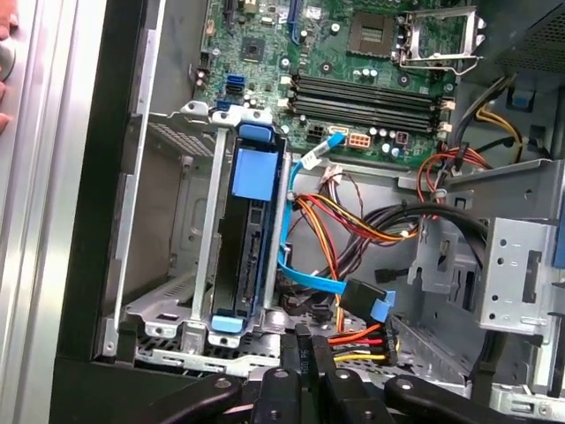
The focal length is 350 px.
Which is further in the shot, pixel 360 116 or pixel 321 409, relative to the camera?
pixel 360 116

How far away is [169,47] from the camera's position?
10.51 inches

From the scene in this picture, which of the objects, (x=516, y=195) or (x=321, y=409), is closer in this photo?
(x=321, y=409)

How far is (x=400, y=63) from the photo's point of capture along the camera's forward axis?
330mm

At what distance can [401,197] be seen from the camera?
348 mm

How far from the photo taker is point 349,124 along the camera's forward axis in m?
0.33

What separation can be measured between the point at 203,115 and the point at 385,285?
0.25m

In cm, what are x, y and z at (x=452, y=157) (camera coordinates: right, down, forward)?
(14.8, -5.1, 30.1)

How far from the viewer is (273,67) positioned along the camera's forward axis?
13.15 inches

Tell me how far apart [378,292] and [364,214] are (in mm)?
181

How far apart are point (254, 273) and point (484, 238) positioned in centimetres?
16.1

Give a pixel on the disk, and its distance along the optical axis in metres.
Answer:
(252,256), 0.198 metres

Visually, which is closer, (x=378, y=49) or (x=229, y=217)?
(x=229, y=217)

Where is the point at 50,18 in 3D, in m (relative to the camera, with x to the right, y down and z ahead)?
(-0.236, -0.201, 0.352)

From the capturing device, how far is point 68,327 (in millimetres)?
176

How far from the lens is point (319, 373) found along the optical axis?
0.11 meters

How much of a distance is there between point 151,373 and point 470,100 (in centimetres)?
36.3

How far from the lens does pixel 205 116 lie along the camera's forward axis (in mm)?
193
